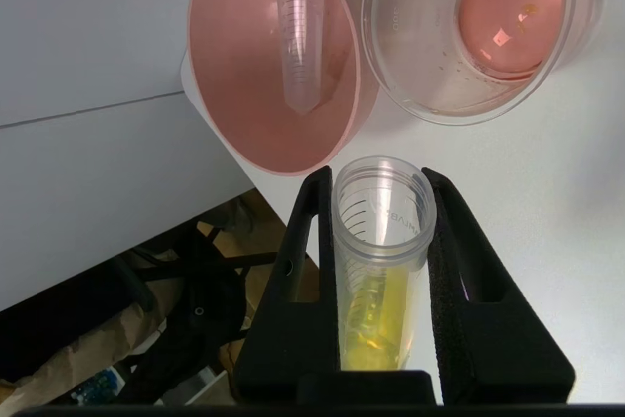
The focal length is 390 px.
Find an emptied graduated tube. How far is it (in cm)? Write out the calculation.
Pixel: (300, 44)
Edges: (282, 47), (321, 47)
Apparent span = 321 − 282 = 39 px
Real span ≈ 2.8 cm
Distance = focal length × real span ÷ apparent span = 390 × 2.8 ÷ 39 = 28.0 cm
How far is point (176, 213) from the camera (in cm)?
73.6
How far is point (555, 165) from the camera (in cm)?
24.4
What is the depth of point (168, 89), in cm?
42.9
